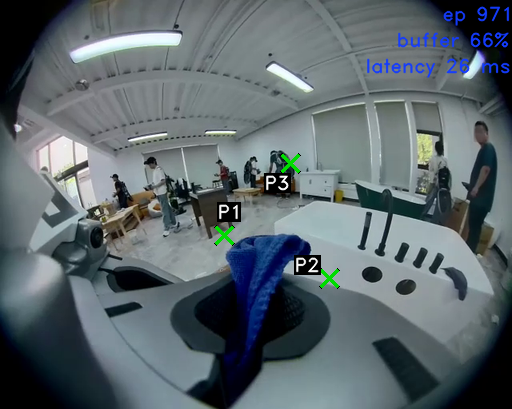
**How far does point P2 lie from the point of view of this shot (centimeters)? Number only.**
64

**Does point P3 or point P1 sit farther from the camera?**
point P3

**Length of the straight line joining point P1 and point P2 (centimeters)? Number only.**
164

